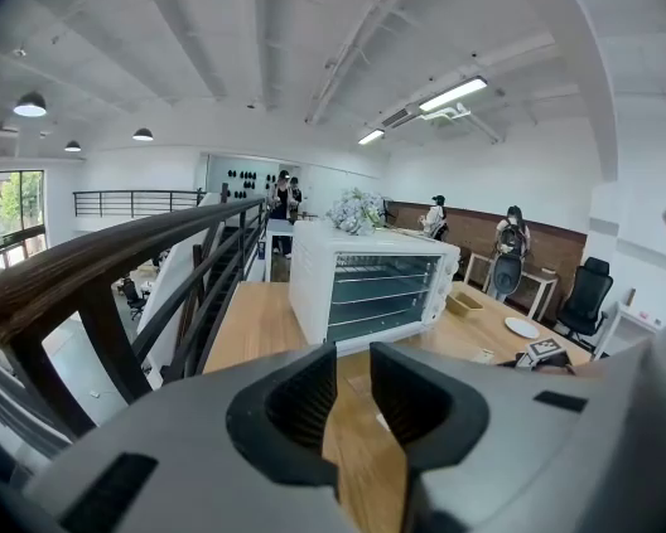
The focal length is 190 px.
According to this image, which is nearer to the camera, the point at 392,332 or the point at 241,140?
the point at 392,332

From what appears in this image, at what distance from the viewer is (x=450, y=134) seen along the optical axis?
10.895ft

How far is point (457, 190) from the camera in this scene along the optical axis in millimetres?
3511

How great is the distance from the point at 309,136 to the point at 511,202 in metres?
5.679

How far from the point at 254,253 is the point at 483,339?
2767 millimetres

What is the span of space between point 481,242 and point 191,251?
20.287 ft

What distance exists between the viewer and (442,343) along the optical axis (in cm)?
51.6

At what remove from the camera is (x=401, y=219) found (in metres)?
5.556

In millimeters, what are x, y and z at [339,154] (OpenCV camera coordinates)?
(177, -3689, 5620)

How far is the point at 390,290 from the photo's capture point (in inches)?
18.00

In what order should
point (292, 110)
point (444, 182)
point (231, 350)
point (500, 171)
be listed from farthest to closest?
point (292, 110)
point (444, 182)
point (500, 171)
point (231, 350)

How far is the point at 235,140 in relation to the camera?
4.869 metres

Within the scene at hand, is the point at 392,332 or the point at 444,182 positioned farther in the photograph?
the point at 444,182

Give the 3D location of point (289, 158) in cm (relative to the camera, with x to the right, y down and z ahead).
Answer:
(-143.6, -340.0, 541.8)

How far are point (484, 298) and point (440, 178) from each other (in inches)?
167.10

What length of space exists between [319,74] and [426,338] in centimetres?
464.8

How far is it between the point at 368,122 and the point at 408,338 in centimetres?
574.6

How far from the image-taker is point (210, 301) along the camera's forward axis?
838 mm

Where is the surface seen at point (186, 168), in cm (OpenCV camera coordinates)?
(-469.8, -295.0, 477.1)

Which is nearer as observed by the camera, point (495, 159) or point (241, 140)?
point (495, 159)

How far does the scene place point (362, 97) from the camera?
3.249 m

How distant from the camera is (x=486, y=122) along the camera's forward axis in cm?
237.5

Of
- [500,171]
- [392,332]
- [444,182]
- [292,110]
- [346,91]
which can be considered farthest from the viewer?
[292,110]
